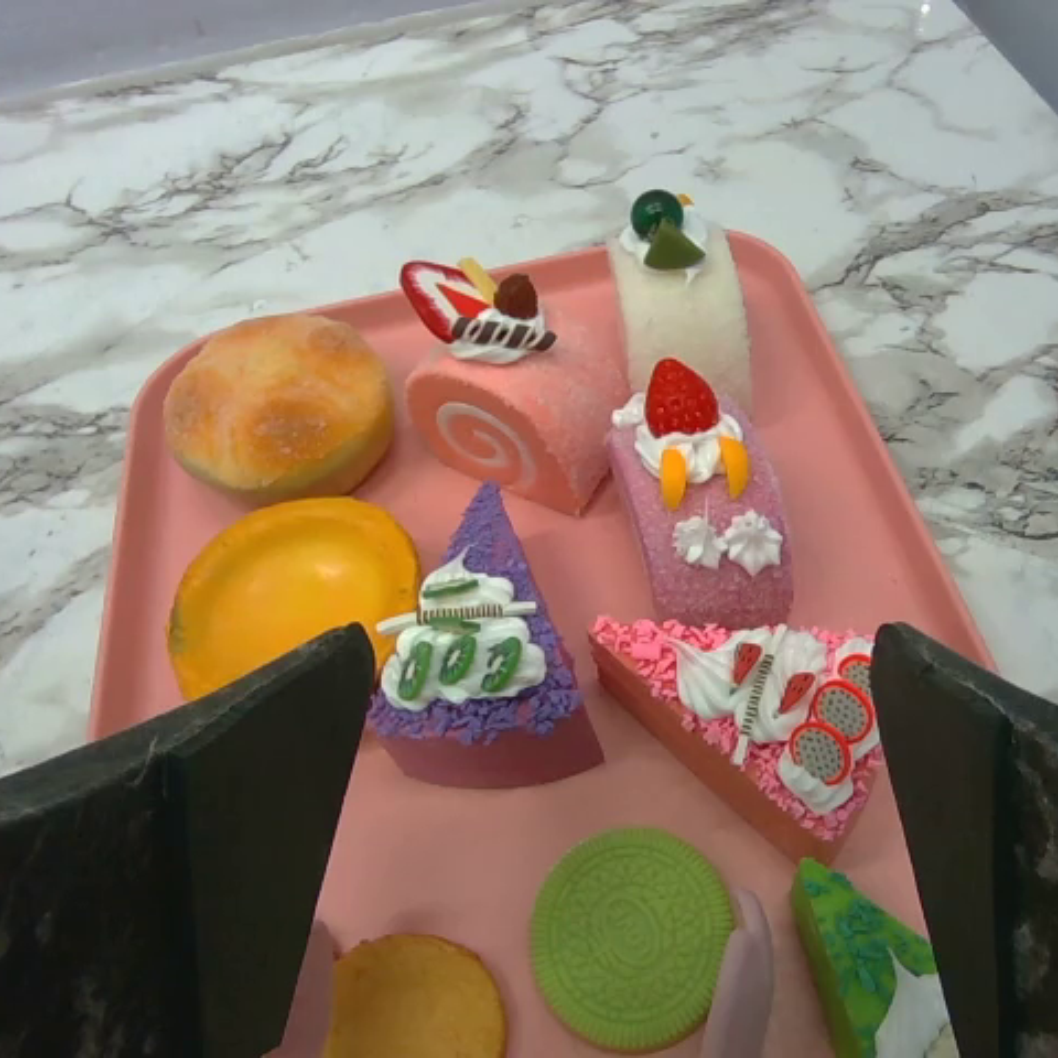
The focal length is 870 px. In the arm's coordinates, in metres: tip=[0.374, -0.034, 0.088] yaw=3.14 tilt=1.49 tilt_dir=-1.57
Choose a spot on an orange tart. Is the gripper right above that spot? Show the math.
Orange tart: at (292, 583)
Spot straight below the gripper: (646, 790)
Gap right in the image ≈ -0.088 m
Gap up in the image ≈ 0.048 m
Image right, in the arm's axes = (cos(yaw), sin(yaw)) = (cos(3.14), sin(3.14)) = (-1.000, 0.002)
Image up, in the arm's axes = (-sin(yaw), cos(yaw)) = (-0.002, -1.000)
Move = gap right × image right + gap up × image up = -0.088 × (-1.000, 0.002) + 0.048 × (-0.002, -1.000) = (0.088, -0.048) m
Goal = tip + move = (0.374, -0.034) + (0.088, -0.048) = (0.462, -0.082) m
Distance to move = √(0.088² + (-0.048)²) = 0.100 m
Lined up (within 0.02 m)? 0.100 ≥ 0.02, so no
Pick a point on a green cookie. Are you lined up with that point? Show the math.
Green cookie: at (631, 933)
Spot straight below the gripper: (646, 790)
Gap right in the image ≈ -0.003 m
Gap up in the image ≈ -0.032 m
Image right, in the arm's axes = (cos(yaw), sin(yaw)) = (cos(3.14), sin(3.14)) = (-1.000, 0.002)
Image up, in the arm's axes = (-sin(yaw), cos(yaw)) = (-0.002, -1.000)
Move = gap right × image right + gap up × image up = -0.003 × (-1.000, 0.002) + (-0.032) × (-0.002, -1.000) = (0.003, 0.032) m
Goal = tip + move = (0.374, -0.034) + (0.003, 0.032) = (0.377, -0.002) m
Distance to move = √(0.003² + 0.032²) = 0.032 m
Lined up (within 0.02 m)? 0.032 ≥ 0.02, so no
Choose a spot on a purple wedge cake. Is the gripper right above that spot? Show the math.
Purple wedge cake: at (477, 664)
Spot straight below the gripper: (646, 790)
Gap right in the image ≈ -0.034 m
Gap up in the image ≈ 0.017 m
Image right, in the arm's axes = (cos(yaw), sin(yaw)) = (cos(3.14), sin(3.14)) = (-1.000, 0.002)
Image up, in the arm's axes = (-sin(yaw), cos(yaw)) = (-0.002, -1.000)
Move = gap right × image right + gap up × image up = -0.034 × (-1.000, 0.002) + 0.017 × (-0.002, -1.000) = (0.034, -0.017) m
Goal = tip + move = (0.374, -0.034) + (0.034, -0.017) = (0.408, -0.051) m
Distance to move = √(0.034² + (-0.017)²) = 0.038 m
Lined up (within 0.02 m)? 0.038 ≥ 0.02, so no
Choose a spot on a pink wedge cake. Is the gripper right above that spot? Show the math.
Pink wedge cake: at (752, 715)
Spot straight below the gripper: (646, 790)
Gap right in the image ≈ 0.025 m
Gap up in the image ≈ 0.002 m
Image right, in the arm's axes = (cos(yaw), sin(yaw)) = (cos(3.14), sin(3.14)) = (-1.000, 0.002)
Image up, in the arm's axes = (-sin(yaw), cos(yaw)) = (-0.002, -1.000)
Move = gap right × image right + gap up × image up = 0.025 × (-1.000, 0.002) + 0.002 × (-0.002, -1.000) = (-0.025, -0.002) m
Goal = tip + move = (0.374, -0.034) + (-0.025, -0.002) = (0.349, -0.036) m
Distance to move = √((-0.025)² + (-0.002)²) = 0.025 m
Lined up (within 0.02 m)? 0.025 ≥ 0.02, so no
